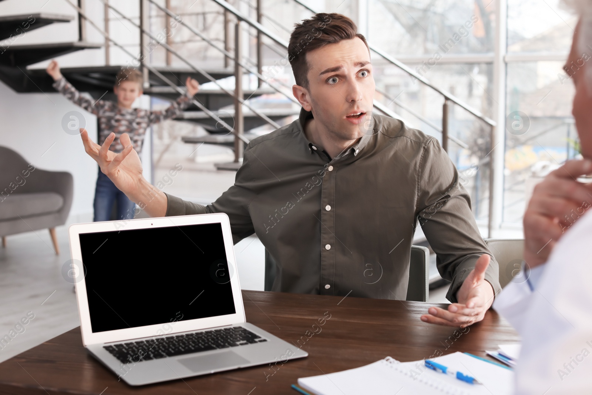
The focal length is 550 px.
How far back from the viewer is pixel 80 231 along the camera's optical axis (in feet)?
3.34

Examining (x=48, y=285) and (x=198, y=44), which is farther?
(x=198, y=44)

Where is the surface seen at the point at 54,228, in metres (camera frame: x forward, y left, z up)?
(4.34, 1.91, -0.24)

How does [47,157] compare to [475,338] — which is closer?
[475,338]

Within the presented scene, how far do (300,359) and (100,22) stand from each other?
5.62 meters

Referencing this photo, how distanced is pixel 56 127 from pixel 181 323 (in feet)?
15.7

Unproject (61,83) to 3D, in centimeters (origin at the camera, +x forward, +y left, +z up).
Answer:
(407, 174, 85)

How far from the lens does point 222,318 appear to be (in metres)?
1.05

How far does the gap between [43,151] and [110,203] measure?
63.1 inches

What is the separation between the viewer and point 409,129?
5.13ft

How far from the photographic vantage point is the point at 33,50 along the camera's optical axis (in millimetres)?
4355

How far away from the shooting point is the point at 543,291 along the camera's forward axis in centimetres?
39

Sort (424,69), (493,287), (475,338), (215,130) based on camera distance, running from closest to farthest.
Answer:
(475,338) → (493,287) → (215,130) → (424,69)

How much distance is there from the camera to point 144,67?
165 inches

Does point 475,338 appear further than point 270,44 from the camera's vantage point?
No

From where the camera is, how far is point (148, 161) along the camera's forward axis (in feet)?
21.3

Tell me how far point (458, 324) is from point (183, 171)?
565cm

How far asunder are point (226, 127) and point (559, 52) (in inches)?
121

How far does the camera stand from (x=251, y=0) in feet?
20.1

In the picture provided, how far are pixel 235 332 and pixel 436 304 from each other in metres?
0.45

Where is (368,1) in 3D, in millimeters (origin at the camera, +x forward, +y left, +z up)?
(5738, -757, 2052)

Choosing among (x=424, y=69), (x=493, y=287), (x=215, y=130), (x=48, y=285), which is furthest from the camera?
(x=424, y=69)

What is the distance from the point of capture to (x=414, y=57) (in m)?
5.46
